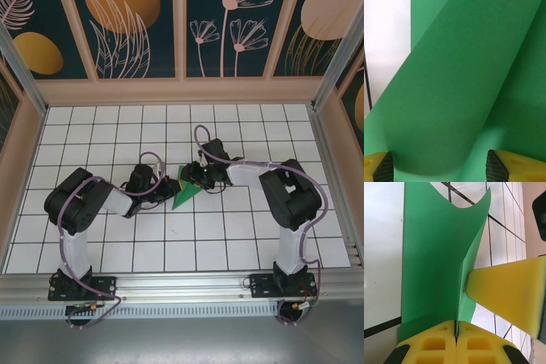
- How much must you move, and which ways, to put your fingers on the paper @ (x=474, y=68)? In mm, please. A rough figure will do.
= right by 11, up by 43, back by 1
